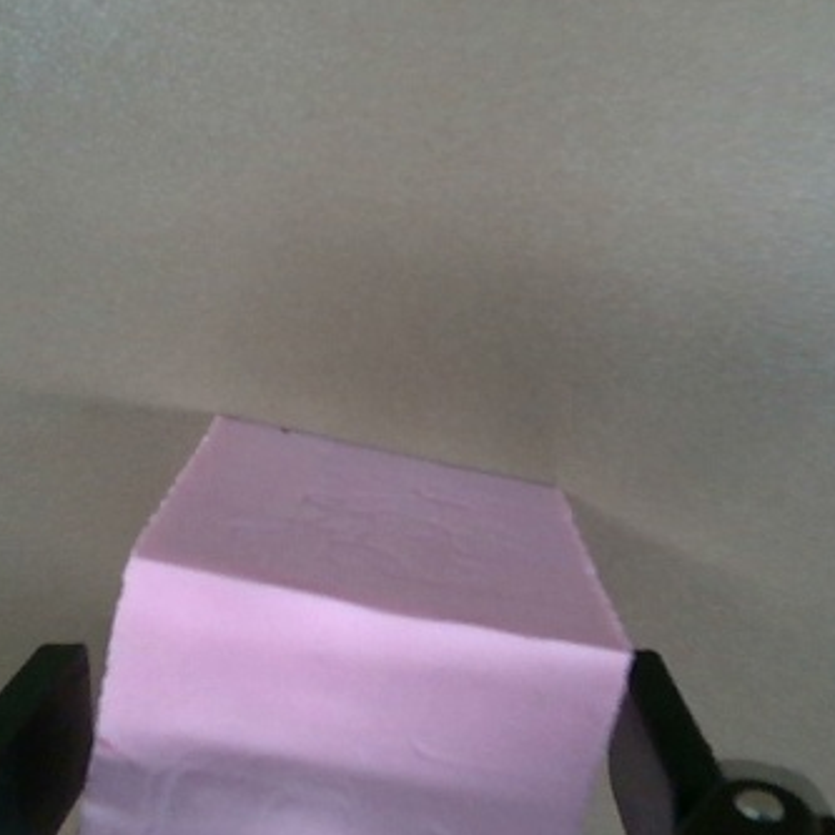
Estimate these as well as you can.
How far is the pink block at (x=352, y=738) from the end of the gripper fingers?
Around 49 millimeters to the pink block at (x=352, y=738).

